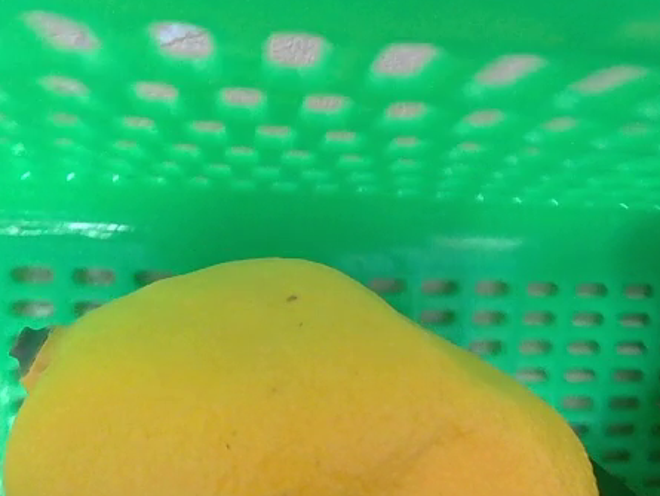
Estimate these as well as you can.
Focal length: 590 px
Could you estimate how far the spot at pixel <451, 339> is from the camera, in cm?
about 12.6 cm
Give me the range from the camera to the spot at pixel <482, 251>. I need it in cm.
about 12.2 cm
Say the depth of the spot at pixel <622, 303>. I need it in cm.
about 12.9 cm
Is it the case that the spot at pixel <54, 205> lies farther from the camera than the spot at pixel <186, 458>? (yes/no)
yes
